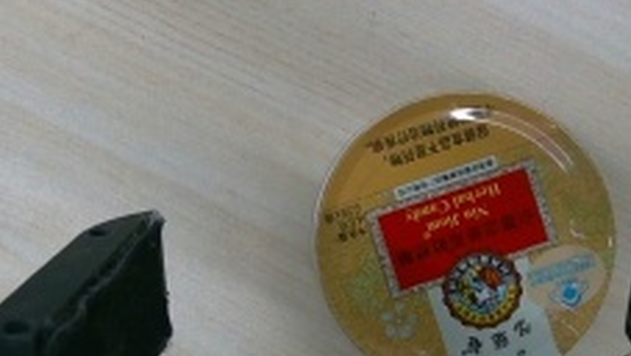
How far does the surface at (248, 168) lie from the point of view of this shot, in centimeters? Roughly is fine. 16 centimeters
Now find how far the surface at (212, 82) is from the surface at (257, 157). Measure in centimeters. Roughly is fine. 2 centimeters
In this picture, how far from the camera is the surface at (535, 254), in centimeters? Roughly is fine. 14 centimeters
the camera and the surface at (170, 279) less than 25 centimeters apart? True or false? true
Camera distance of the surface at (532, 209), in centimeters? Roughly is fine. 14 centimeters
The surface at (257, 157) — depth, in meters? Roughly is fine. 0.16 meters
